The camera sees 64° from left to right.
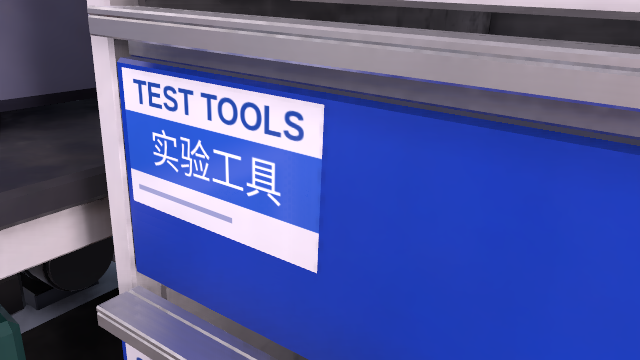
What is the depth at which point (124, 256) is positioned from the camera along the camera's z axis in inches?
11.66

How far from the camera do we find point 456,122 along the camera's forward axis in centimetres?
16.0

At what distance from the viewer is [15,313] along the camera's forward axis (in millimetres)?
741

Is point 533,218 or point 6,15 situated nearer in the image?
point 533,218

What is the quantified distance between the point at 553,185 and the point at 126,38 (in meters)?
0.18

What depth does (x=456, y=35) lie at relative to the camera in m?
0.15

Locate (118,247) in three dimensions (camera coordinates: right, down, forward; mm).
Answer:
(-116, 39, 298)

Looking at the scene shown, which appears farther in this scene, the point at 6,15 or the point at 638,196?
the point at 6,15

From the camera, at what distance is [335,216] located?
7.80 inches

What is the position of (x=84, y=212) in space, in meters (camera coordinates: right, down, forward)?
(-0.166, 0.023, 0.364)

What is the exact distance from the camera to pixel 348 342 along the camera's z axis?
0.21 metres

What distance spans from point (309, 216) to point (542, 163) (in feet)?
0.30

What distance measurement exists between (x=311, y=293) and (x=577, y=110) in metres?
0.12

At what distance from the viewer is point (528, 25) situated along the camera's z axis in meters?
0.68

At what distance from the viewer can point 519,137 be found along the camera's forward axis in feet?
0.49

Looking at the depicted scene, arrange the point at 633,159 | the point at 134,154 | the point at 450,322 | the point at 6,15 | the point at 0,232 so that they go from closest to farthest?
the point at 633,159, the point at 450,322, the point at 134,154, the point at 0,232, the point at 6,15

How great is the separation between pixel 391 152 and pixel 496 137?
0.04 m

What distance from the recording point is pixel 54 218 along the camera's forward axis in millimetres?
346

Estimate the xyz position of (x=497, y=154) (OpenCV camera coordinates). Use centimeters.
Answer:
(5.4, -0.8, 15.5)

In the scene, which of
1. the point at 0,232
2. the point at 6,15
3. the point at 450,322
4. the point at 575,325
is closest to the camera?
the point at 575,325

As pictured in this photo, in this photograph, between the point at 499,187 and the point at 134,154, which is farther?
the point at 134,154

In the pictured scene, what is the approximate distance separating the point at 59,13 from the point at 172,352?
32.4 cm

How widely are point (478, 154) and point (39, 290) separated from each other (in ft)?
2.81
